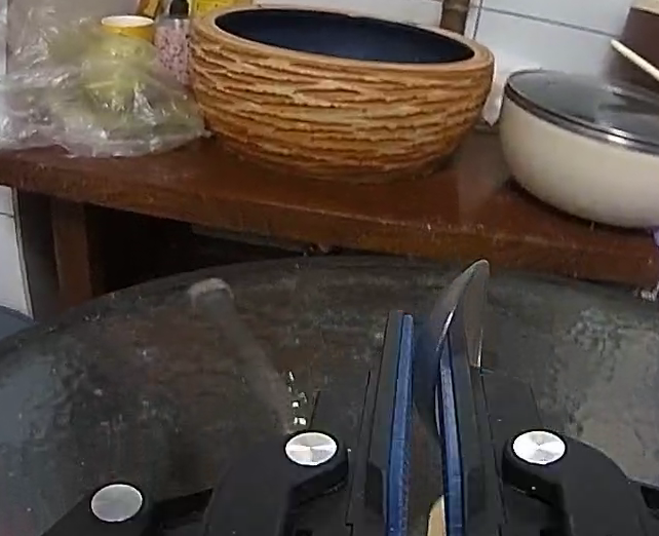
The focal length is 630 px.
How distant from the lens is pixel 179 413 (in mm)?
383

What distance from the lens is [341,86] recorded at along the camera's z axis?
0.61m

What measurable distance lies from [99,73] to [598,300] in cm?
59.7

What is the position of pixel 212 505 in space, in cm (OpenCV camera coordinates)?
(-1.5, 3.0, 7.5)

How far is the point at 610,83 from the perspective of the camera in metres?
0.76

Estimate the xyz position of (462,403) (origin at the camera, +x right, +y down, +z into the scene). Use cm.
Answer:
(1.9, 2.0, 9.1)

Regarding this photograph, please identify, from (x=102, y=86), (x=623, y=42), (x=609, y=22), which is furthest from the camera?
(x=609, y=22)

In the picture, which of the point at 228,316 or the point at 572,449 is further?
the point at 228,316

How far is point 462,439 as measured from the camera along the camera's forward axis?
0.08m

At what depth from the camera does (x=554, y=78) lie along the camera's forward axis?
747 millimetres

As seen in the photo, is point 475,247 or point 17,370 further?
point 475,247

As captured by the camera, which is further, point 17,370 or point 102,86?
point 102,86

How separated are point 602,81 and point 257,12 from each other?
0.49 metres

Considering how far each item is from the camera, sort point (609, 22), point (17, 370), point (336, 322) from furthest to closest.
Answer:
1. point (609, 22)
2. point (336, 322)
3. point (17, 370)

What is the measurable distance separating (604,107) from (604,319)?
290 mm

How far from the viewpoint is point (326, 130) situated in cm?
63.9

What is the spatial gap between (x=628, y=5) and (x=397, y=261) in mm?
700

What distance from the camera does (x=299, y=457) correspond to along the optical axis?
3.30 inches

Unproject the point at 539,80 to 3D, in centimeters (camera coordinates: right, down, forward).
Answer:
(25.9, -23.0, 72.6)

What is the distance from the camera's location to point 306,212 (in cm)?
63.8

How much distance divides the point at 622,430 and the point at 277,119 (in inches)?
17.66

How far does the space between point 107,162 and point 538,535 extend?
0.69m

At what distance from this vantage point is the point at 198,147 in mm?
742
